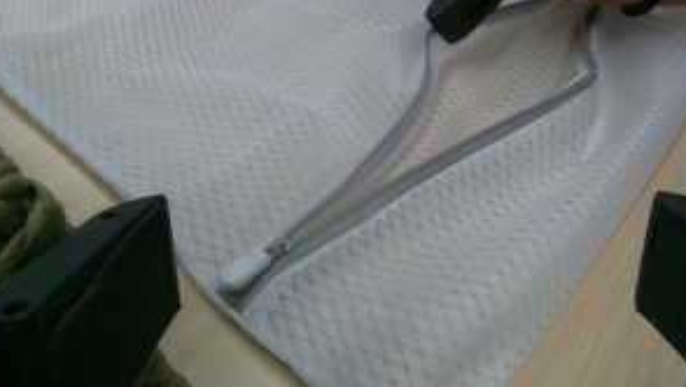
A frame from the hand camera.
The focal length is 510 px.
1. farther from camera: pixel (484, 106) or the grey zipper at pixel (409, 176)?
Pixel (484, 106).
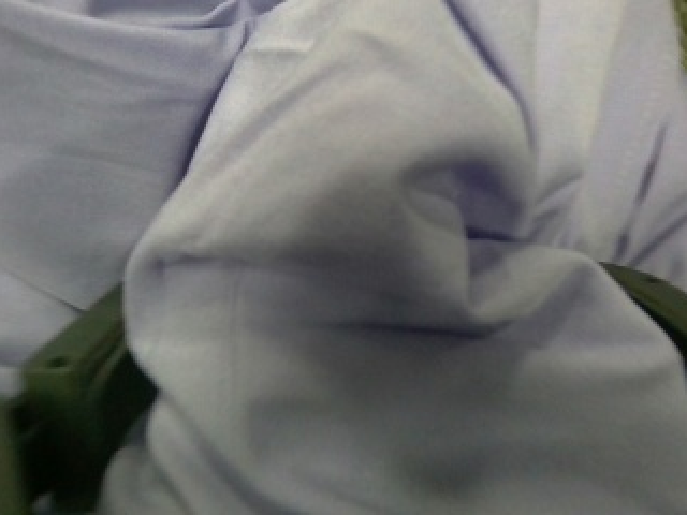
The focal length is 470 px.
2. farther from camera: pixel (63, 59) or pixel (273, 380)?
Pixel (63, 59).
